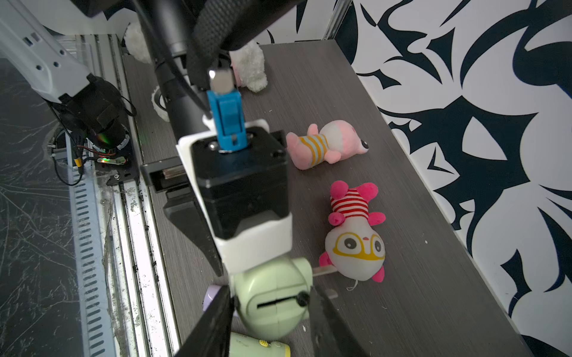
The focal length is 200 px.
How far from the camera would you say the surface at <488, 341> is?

The camera is separated from the surface at <488, 341> by 46.1 cm.

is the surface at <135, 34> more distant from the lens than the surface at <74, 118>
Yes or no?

yes

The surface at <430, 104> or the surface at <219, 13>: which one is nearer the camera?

Of the surface at <430, 104> and the surface at <219, 13>, the shallower in depth is the surface at <219, 13>.

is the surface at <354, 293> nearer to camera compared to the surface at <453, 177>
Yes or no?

yes

